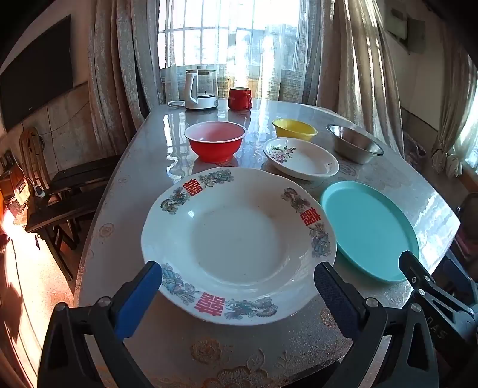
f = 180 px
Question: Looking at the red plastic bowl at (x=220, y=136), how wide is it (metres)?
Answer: 0.089 metres.

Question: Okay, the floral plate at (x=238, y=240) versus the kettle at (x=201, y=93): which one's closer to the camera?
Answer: The floral plate.

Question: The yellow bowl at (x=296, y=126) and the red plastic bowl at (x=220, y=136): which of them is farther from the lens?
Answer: The yellow bowl.

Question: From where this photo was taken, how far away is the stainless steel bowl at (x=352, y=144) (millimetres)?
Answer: 343 millimetres.

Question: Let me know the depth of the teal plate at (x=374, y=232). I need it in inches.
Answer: 8.8 inches.

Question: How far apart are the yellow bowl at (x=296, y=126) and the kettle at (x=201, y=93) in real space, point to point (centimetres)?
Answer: 37.9 centimetres.

